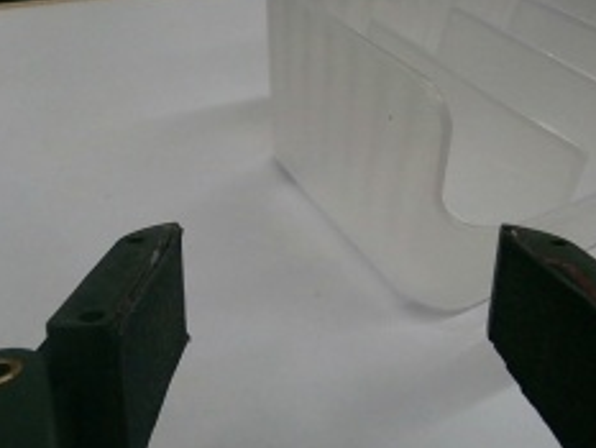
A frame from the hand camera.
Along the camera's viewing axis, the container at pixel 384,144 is 19 centimetres out.
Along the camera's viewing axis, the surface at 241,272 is 23 centimetres out.
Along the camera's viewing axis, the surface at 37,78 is 32 centimetres out.
